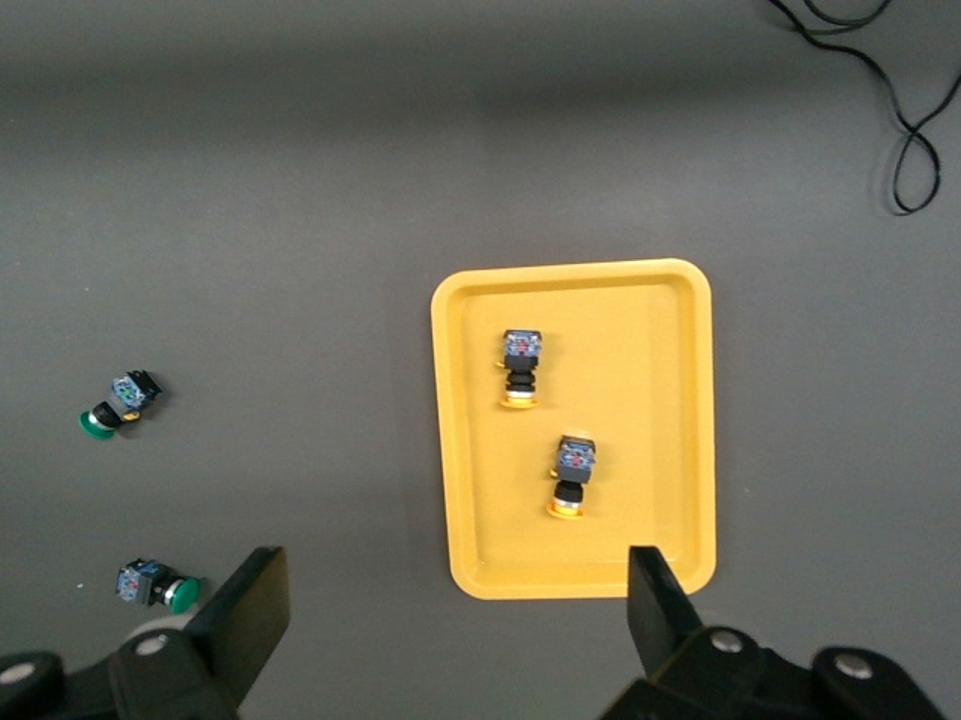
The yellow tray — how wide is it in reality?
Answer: 26.6 centimeters.
